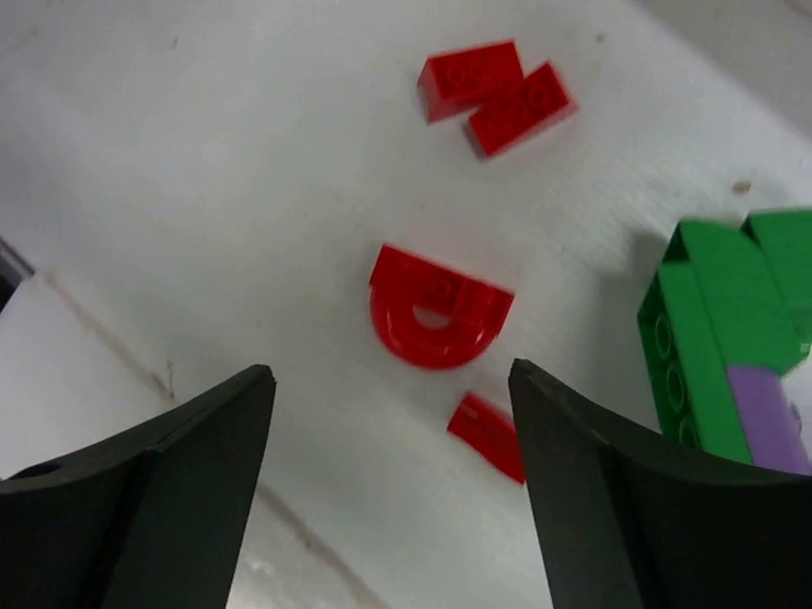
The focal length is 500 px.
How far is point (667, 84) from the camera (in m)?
0.169
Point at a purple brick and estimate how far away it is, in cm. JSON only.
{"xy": [765, 411], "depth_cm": 12.0}
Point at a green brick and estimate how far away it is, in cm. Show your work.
Position in the image: (754, 330)
Edges: (695, 221), (779, 373)
Apparent size = √((779 - 695)² + (373 - 221)²) = 174 px
Real size ≈ 4.8 cm
Depth = focal length · real size / apparent size = 500 · 4.8 / 174 = 13.8 cm
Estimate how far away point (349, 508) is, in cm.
20.3
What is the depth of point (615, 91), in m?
0.172
